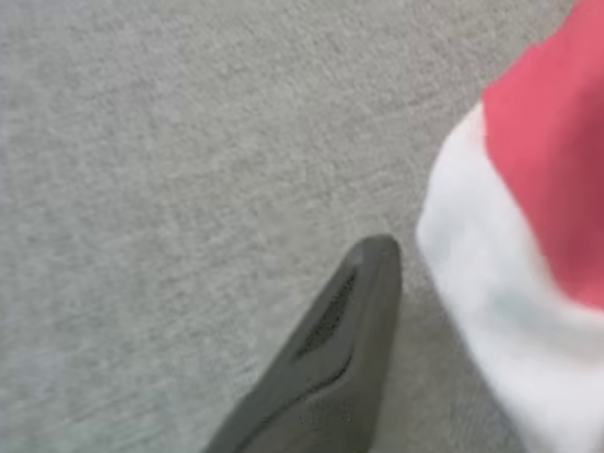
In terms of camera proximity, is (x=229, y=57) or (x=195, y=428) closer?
(x=195, y=428)

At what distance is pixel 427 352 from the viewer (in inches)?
4.09

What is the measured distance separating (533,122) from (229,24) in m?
0.090

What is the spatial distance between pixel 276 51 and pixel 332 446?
0.301ft

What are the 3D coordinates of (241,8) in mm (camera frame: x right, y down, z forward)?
(-12, -46, 164)

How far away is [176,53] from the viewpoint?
0.157 metres

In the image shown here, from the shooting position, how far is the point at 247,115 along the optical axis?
141mm

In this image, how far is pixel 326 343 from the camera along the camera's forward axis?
8.9 cm

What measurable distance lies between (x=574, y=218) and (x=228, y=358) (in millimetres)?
53

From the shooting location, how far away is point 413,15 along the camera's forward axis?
0.501 ft

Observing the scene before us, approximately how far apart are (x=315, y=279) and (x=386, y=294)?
0.070 feet

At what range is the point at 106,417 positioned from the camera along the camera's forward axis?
0.358 ft

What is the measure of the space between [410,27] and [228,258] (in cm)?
6.2

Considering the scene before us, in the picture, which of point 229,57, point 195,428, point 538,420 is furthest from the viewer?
point 229,57

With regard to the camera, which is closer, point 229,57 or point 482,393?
point 482,393

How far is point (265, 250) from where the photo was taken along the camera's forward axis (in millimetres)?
121

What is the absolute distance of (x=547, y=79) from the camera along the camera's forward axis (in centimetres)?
8.8

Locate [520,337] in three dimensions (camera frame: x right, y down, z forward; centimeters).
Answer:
(2.5, 1.3, 8.3)

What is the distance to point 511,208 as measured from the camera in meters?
0.082

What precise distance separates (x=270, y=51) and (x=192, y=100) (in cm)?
1.8

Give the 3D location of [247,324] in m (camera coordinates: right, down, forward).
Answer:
(-0.007, 0.014, 0.113)

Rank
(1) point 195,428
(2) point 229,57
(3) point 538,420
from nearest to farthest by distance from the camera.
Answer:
(3) point 538,420 → (1) point 195,428 → (2) point 229,57

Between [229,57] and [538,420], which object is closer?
[538,420]
